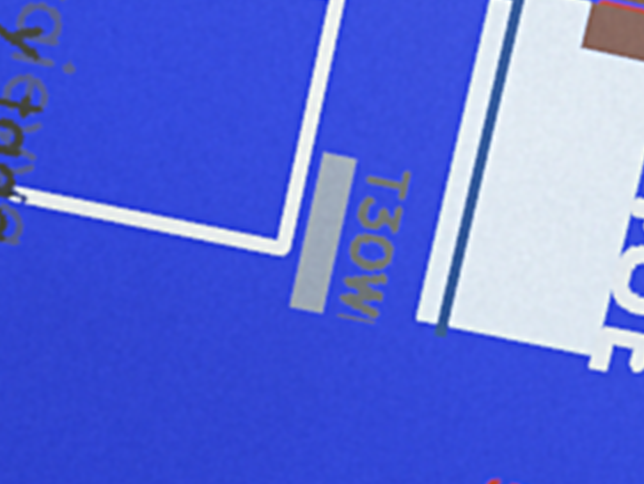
Judging by eye, the book at 473,393 is 5.7 inches from the camera.
The distance from the book at 473,393 to the point at 441,294 is 0.5 inches.
Relative to the camera, the point at 383,122 sits at a depth of 5.5 inches.
Going straight from the point at 383,122 to the point at 124,28 covers 1.2 inches.
Looking through the camera, the point at 441,294 is about 5.6 inches away.
The depth of the point at 491,388 is 5.7 inches.
The estimated distance from the point at 338,310 to the point at 491,388 is 0.8 inches.
The point at 338,310 has a depth from the camera of 5.6 inches.
